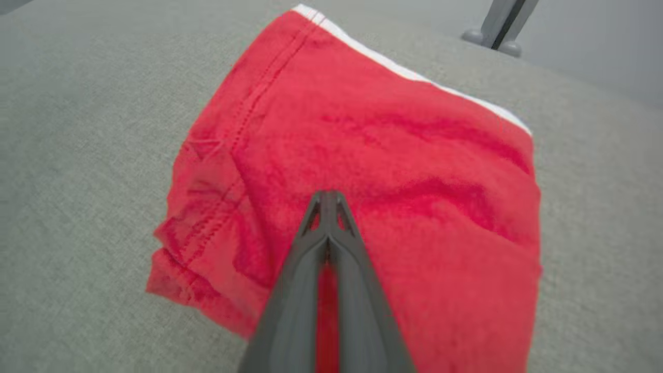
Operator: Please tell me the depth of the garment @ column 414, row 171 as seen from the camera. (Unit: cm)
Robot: 10.4 centimeters
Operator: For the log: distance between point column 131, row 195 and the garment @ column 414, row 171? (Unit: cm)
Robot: 15.7 centimeters
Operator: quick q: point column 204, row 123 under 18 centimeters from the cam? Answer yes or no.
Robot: Yes
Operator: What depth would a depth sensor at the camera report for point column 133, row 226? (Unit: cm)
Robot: 13.7 centimeters
